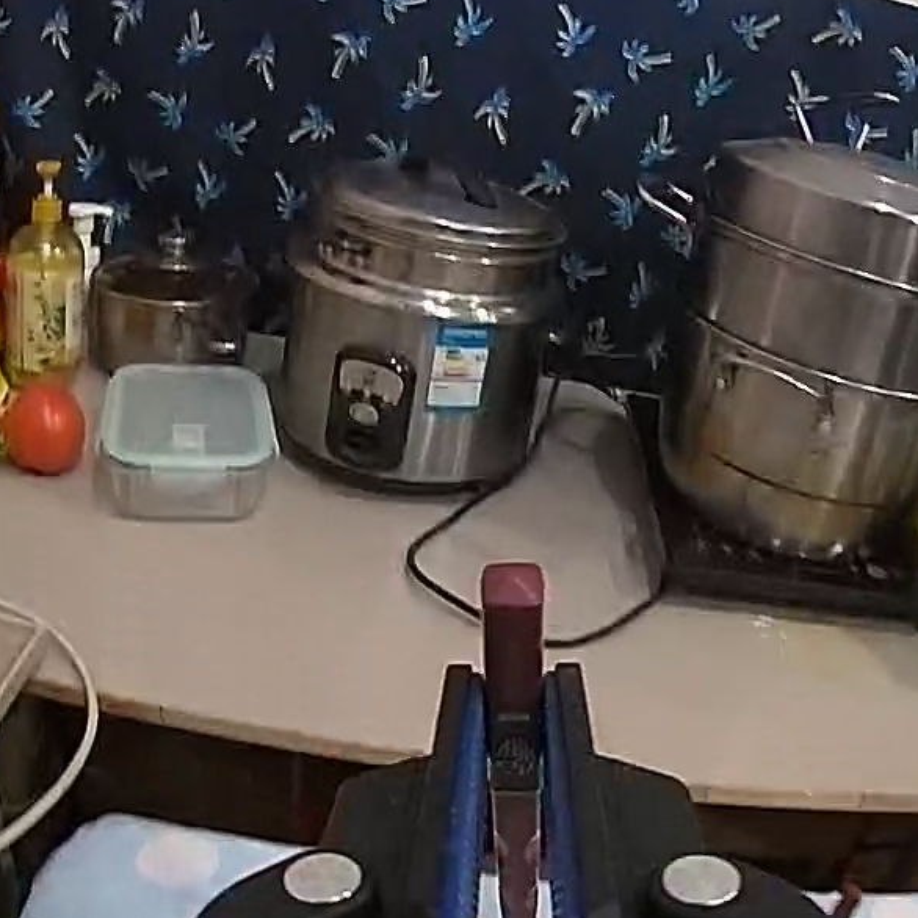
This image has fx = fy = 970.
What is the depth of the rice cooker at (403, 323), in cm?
85.3
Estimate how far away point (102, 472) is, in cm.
80.2
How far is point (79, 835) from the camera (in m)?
0.510
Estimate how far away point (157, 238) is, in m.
1.063
